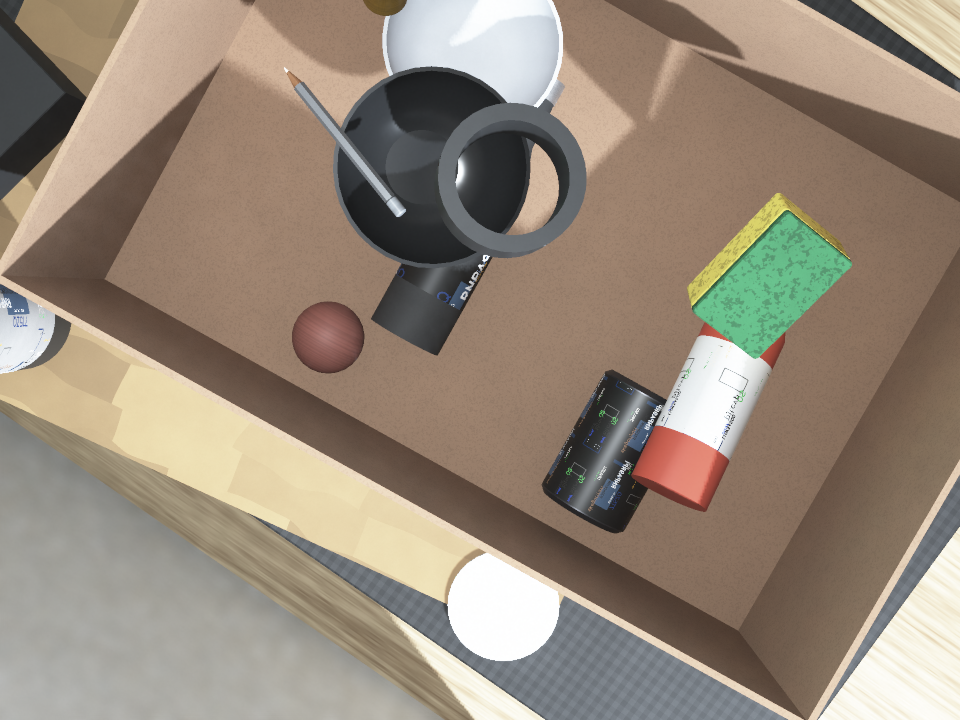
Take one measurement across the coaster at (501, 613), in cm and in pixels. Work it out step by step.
True size ≈ 9.0 cm
Opposite edges: (451, 586), (547, 639)
Size in the image = √((547 − 451)² + (639 − 586)²) = 110 px
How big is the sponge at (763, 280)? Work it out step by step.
True size ≈ 9.7 cm
Opposite edges: (717, 330), (818, 224)
Size in the image = √((818 − 717)² + (330 − 224)²) = 146 px
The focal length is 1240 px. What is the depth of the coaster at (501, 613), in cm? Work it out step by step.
Distance = focal length × true size / size in the image = 1240 × 9.0 / 110 = 101.5 cm
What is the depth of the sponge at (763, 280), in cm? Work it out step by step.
Distance = focal length × true size / size in the image = 1240 × 9.7 / 146 = 82.4 cm
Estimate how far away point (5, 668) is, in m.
1.175
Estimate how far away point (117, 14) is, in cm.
99.8
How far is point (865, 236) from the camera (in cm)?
100.3
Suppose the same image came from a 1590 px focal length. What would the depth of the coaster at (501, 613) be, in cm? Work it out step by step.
Distance = focal length × true size / size in the image = 1590 × 9.0 / 110 = 130.1 cm
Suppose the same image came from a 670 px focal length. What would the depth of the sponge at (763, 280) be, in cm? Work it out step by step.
Distance = focal length × true size / size in the image = 670 × 9.7 / 146 = 44.5 cm
